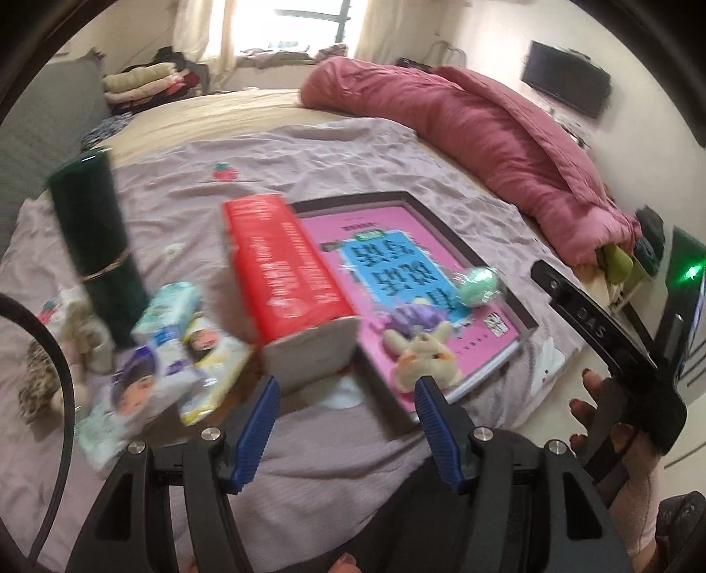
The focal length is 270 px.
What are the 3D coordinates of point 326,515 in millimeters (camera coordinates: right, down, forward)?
(-19, 171, 174)

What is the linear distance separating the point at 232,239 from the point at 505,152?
69.8 centimetres

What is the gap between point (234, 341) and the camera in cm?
19.7

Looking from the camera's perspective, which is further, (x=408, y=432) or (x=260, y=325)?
(x=408, y=432)

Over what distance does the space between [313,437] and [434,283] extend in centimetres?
23.5

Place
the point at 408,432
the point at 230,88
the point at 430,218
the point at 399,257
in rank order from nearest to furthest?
the point at 408,432 < the point at 399,257 < the point at 430,218 < the point at 230,88

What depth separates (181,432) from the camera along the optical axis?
0.581 ft

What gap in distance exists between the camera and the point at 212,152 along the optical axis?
0.484 metres

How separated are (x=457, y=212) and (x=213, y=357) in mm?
464

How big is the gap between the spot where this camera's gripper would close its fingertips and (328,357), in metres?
0.082

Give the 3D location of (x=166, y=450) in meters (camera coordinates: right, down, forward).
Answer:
(-0.062, 0.048, 0.066)

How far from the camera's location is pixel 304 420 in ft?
0.682

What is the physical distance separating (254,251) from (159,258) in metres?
0.194

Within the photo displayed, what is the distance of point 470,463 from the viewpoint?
6.5 centimetres

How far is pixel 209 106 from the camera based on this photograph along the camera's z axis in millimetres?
875

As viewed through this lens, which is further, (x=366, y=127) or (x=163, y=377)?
(x=366, y=127)

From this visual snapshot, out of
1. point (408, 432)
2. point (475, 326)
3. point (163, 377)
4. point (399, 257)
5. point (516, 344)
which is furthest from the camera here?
point (399, 257)

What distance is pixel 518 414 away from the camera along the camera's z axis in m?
0.274

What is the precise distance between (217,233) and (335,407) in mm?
278

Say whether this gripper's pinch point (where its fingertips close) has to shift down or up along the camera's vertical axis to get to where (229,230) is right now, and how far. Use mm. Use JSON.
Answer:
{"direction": "up", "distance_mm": 103}

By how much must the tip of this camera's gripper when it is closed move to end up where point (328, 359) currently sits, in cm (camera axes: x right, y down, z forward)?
(-1.7, 0.7, 8.2)

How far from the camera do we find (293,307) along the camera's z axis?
0.177m

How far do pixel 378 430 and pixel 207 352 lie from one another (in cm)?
15.7

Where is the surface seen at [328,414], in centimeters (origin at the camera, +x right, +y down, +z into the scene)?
(-1.8, 9.1, 21.6)

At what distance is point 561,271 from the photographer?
0.413m

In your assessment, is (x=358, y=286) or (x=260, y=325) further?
(x=358, y=286)

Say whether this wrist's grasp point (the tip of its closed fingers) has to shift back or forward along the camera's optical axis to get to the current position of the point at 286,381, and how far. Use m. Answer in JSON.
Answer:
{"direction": "forward", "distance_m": 0.073}
